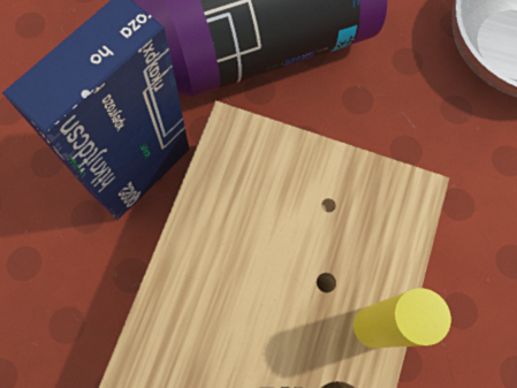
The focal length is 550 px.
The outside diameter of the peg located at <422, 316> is 0.017 meters.
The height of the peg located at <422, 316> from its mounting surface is 0.060 meters.
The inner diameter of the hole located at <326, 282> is 0.008 meters.
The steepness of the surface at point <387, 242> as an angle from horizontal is 0°.
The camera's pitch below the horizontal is 73°.
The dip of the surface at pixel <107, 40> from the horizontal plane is 0°.
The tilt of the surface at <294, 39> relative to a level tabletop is 70°.
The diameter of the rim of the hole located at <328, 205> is 0.006 meters.
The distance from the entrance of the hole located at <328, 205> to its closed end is 0.006 meters.
